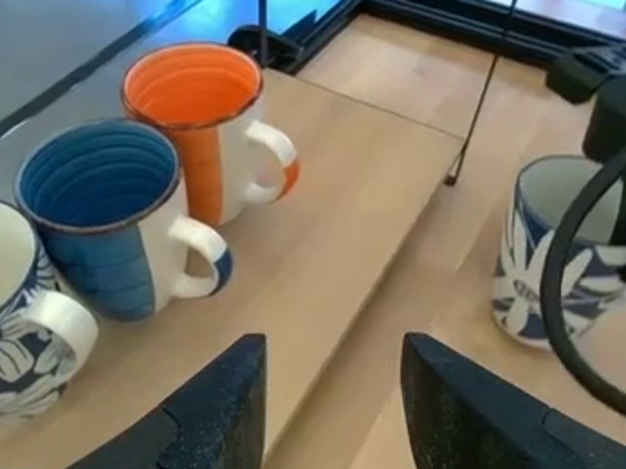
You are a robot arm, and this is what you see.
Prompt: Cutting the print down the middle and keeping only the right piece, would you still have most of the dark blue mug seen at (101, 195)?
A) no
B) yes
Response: A

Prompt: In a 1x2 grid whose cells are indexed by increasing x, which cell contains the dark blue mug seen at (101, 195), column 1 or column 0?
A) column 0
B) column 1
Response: A

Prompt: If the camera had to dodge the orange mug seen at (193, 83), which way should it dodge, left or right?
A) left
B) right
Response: B

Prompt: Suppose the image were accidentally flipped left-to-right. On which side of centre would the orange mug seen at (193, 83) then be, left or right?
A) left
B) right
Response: B

